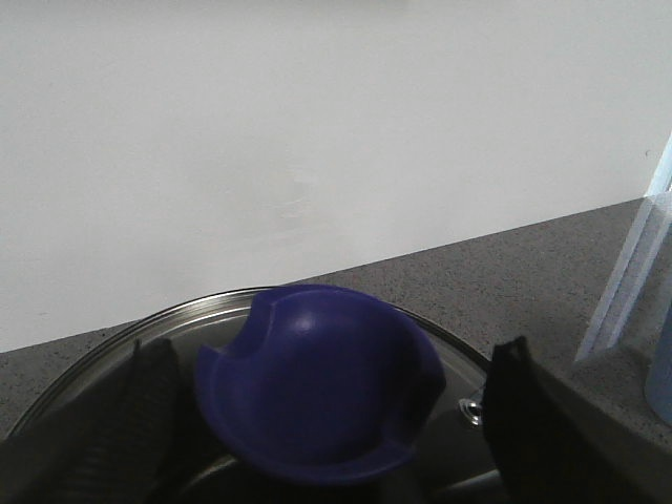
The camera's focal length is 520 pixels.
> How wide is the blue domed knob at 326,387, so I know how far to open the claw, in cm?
5.1 centimetres
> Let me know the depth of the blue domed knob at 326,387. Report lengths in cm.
13.4 centimetres
